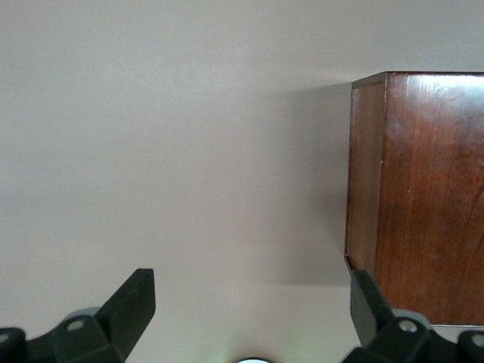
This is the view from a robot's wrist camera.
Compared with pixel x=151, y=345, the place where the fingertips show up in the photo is higher.
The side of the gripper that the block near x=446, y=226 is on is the right.
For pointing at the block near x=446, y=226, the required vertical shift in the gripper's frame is down.
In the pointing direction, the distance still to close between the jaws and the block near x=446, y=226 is 27.1 cm.
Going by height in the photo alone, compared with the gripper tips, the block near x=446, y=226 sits higher.
